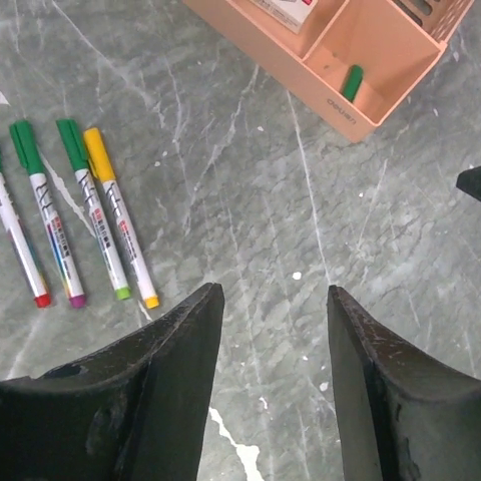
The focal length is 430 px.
The orange organiser at (383, 35) lies ahead of the gripper tips, along the gripper axis, by 28.1cm.
The lateral shift required before the jaws line up with the yellow cap at (100, 162) is 13.9cm to the left.
In the photo, the orange organiser at (383, 35) is found to the right of the gripper.
In the pointing direction, the distance still to close between the jaws and the yellow cap at (100, 162) is 16.7cm.
